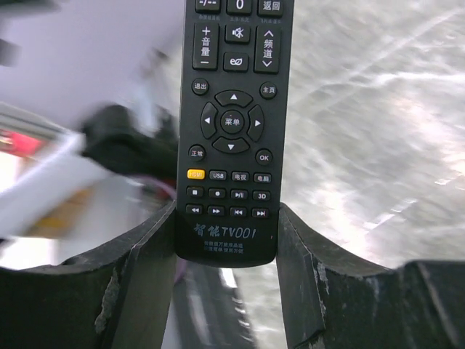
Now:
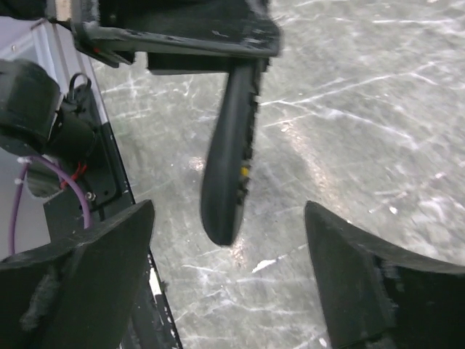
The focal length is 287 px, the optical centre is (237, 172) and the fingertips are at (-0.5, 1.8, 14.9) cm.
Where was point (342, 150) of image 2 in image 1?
[399, 117]
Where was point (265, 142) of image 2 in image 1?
[314, 129]
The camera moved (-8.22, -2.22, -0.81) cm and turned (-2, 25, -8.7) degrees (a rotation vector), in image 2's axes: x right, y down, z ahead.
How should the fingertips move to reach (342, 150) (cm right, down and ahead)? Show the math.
Same point in image 1: (399, 117)
Lens distortion: small
Without the rotation = (399, 117) rotated by (2, -25, 8.7) degrees = (266, 128)
Parallax in x = 266 - 342 = -76 px
Pixels from centre = 266 - 237 = 29 px
Depth = (focal length × move right - pixels from centre × move ahead) / parallax = (287 × (-8.22) - 29 × (-0.81)) / (-76) = (-2359.14 - (-23.49)) / (-76) = -2335.65 / (-76) = 30.7 cm
Right of the camera = (x - centre x) × depth / focal length = (342 - 237) × 30.7 / 287 = 11.2 cm
Down from the camera = (y - centre y) × depth / focal length = (150 - 172) × 30.7 / 287 = -2.4 cm
Offset = (right, down, depth) - fingertips = (11.2, -2.4, 30.7) - (-0.5, 1.8, 14.9) = (11.7, -4.2, 15.8) cm
Would the fingertips close on that exact spot? no
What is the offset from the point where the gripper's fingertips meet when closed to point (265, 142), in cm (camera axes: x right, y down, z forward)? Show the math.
Same point in image 1: (314, 129)
Lens distortion: small
Without the rotation = (314, 129) rotated by (2, -25, 8.7) degrees = (193, 122)
Parallax in x = 193 - 265 = -72 px
Pixels from centre = 193 - 237 = -44 px
Depth = (focal length × move right - pixels from centre × move ahead) / parallax = (287 × (-8.22) - (-44) × (-0.81)) / (-72) = (-2359.14 - 35.64) / (-72) = -2394.78 / (-72) = 33.3 cm
Right of the camera = (x - centre x) × depth / focal length = (265 - 237) × 33.3 / 287 = 3.2 cm
Down from the camera = (y - centre y) × depth / focal length = (142 - 172) × 33.3 / 287 = -3.5 cm
Offset = (right, down, depth) - fingertips = (3.2, -3.5, 33.3) - (-0.5, 1.8, 14.9) = (3.7, -5.3, 18.4) cm
Would the fingertips close on that exact spot? no
